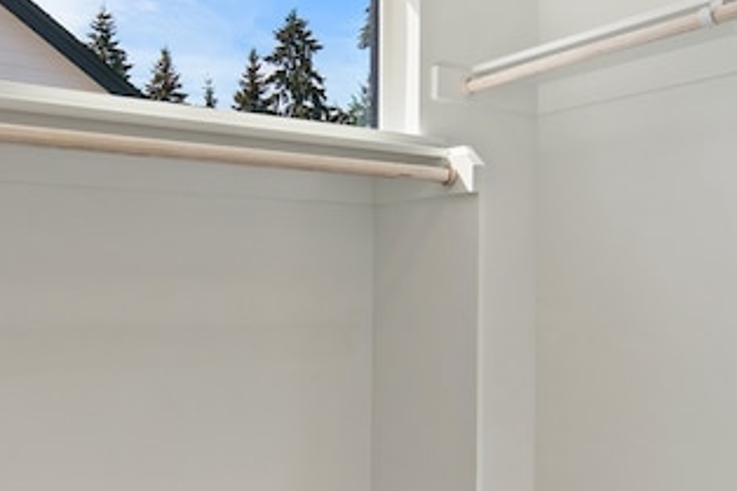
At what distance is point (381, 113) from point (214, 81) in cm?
51

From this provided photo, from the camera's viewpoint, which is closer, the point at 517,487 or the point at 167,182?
the point at 167,182

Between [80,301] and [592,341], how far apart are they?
4.68 ft

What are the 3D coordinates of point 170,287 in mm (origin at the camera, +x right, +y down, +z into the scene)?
(-460, 99, 1752)

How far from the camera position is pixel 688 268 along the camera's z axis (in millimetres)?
2058

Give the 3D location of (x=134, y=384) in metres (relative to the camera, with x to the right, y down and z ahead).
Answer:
(-0.53, 0.31, 1.69)

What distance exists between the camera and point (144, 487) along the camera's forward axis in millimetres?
1691

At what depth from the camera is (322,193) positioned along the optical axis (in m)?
2.00

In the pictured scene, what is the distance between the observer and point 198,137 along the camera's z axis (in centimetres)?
165

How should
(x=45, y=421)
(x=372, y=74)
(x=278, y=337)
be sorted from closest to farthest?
(x=45, y=421)
(x=278, y=337)
(x=372, y=74)

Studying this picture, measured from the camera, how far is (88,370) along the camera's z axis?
1.63 metres

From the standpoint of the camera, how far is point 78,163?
1644mm

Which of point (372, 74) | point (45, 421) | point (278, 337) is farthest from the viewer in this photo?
point (372, 74)

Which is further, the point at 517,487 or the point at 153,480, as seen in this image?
the point at 517,487

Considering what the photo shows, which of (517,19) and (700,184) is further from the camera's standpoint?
(517,19)

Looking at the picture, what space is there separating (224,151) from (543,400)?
1.39 metres

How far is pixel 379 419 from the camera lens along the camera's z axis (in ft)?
6.70

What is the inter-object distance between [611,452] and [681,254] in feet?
1.91

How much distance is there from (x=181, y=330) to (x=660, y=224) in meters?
1.28

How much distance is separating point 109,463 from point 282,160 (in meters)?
0.77

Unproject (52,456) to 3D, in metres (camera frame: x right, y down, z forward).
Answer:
(-0.68, 0.45, 1.57)

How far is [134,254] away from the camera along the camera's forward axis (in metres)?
1.71

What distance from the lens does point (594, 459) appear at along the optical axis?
2.23 metres
